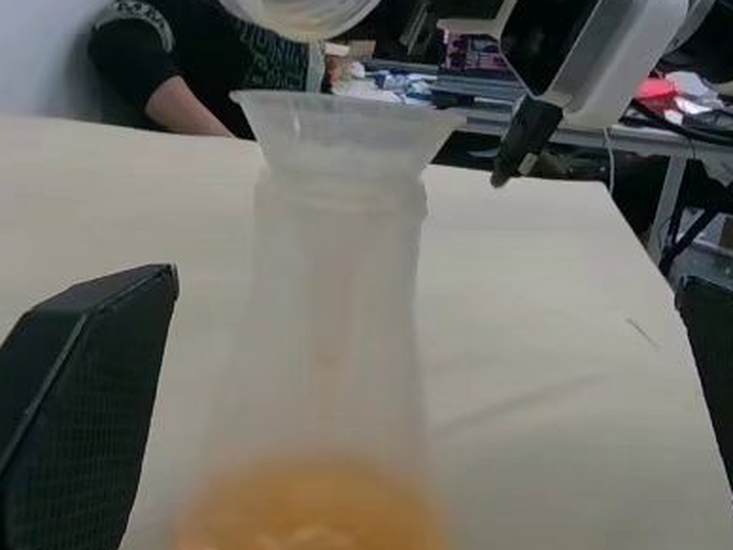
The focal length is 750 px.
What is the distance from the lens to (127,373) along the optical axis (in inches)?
3.19

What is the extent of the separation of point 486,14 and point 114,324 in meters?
0.178

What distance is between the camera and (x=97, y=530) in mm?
73

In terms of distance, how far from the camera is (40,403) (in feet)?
0.211

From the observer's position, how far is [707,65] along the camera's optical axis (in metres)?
0.340

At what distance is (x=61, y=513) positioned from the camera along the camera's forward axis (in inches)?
2.62

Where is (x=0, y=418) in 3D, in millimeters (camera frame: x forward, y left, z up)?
(63, 31, -12)

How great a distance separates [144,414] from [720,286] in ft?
0.230

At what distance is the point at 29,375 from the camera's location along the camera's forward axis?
67 millimetres

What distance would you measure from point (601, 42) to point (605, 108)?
0.070 feet

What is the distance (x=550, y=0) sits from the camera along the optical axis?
0.707 ft

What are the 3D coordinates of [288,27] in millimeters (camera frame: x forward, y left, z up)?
(204, 22, 69)

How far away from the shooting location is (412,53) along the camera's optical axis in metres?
0.233

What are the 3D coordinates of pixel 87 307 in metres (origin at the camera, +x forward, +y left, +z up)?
(0.077, 0.029, -0.003)

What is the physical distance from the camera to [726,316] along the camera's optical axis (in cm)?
8.9
